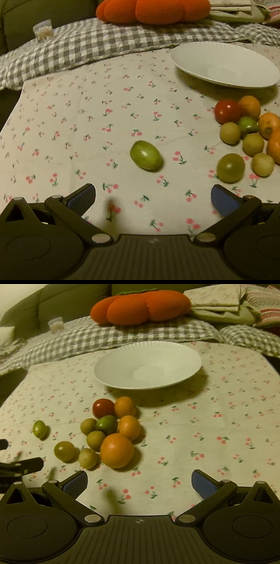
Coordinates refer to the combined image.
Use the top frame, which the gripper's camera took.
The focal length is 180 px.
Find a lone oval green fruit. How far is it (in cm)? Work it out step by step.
Pixel: (146, 155)
Edge pixels: (137, 166), (155, 147)
Span in pixels = √((155 − 137)² + (166 − 147)²) = 26 px
Actual span ≈ 2.7 cm
Depth = focal length × actual span ÷ span in pixels = 180 × 2.7 ÷ 26 = 18.7 cm
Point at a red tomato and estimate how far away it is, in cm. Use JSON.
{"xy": [227, 111], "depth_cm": 21.1}
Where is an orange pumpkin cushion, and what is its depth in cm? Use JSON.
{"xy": [155, 4], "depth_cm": 35.0}
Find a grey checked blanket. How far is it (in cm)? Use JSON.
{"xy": [98, 42], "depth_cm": 38.6}
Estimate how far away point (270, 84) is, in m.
0.22
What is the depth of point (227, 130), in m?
0.20
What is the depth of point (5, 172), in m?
0.20
